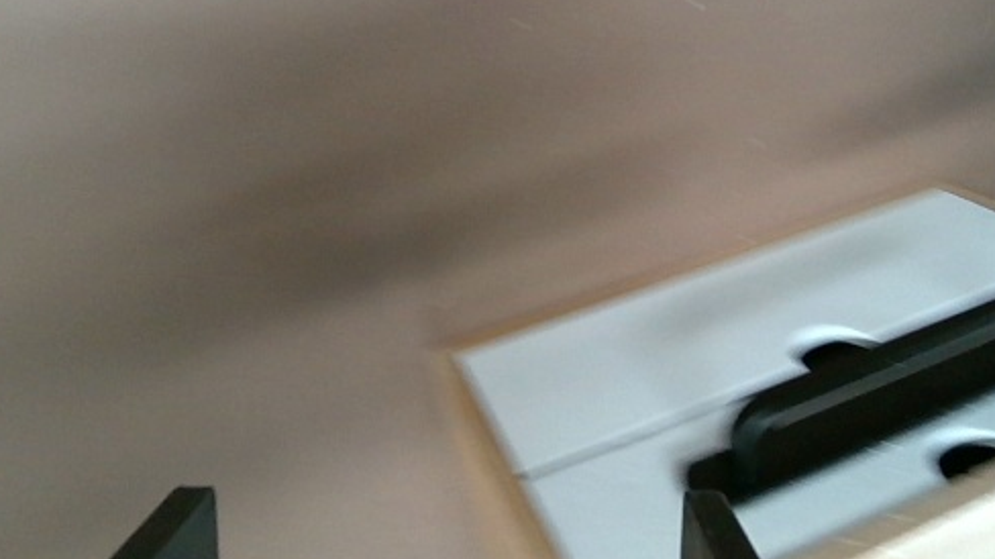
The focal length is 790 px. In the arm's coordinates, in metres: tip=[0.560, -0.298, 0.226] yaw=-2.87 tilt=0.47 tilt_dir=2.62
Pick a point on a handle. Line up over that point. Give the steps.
Handle: at (902, 378)
Going straight down, the gripper lands at: (308, 152)
Gap right in the image ≈ 0.211 m
Gap up in the image ≈ -0.073 m
Image right, in the arm's axes = (cos(yaw), sin(yaw)) = (cos(-2.87), sin(-2.87)) = (-0.963, -0.268)
Image up, in the arm's axes = (-sin(yaw), cos(yaw)) = (0.268, -0.963)
Move = gap right * image right + gap up * image up = 0.211 * (-0.963, -0.268) + (-0.073) * (0.268, -0.963) = (-0.223, 0.014) m
Target = tip + move = (0.560, -0.298) + (-0.223, 0.014) = (0.337, -0.284) m
Length of the move = sqrt((-0.223)^2 + 0.014^2) = 0.223 m
Lined up to begin with (within 0.02 m)? 0.223 >= 0.02, so no
